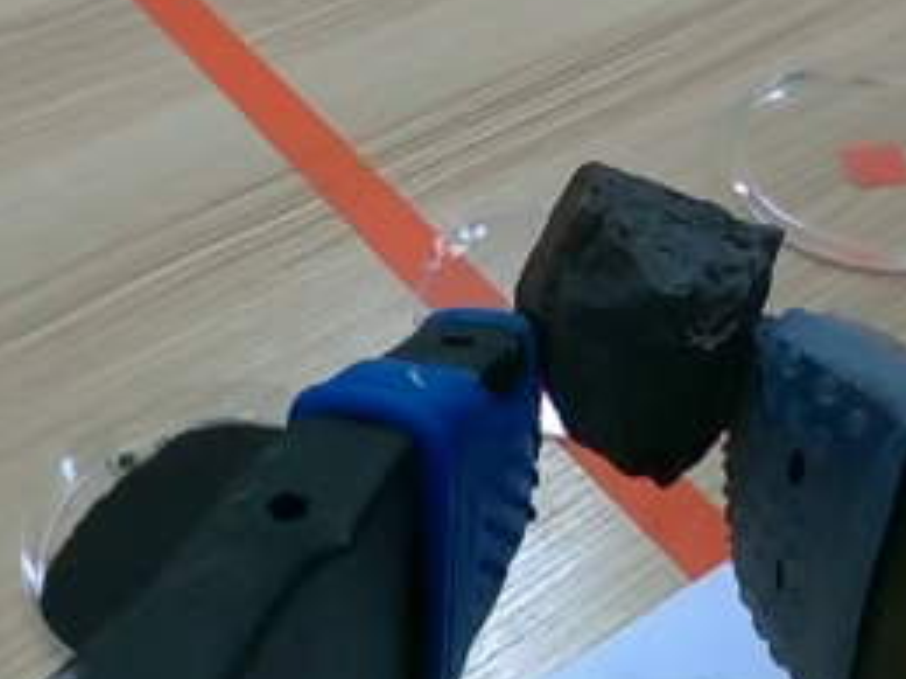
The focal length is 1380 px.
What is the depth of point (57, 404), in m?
0.364
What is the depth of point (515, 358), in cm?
13.9
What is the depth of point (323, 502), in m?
0.105
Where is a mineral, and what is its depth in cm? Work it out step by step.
Position in the image: (645, 320)
Edge pixels: (591, 451), (682, 194)
Size in pixels = √((682 - 591)² + (451 - 194)²) = 273 px
Physical size ≈ 3.0 cm
Depth = focal length · physical size / size in pixels = 1380 · 3.0 / 273 = 15.2 cm
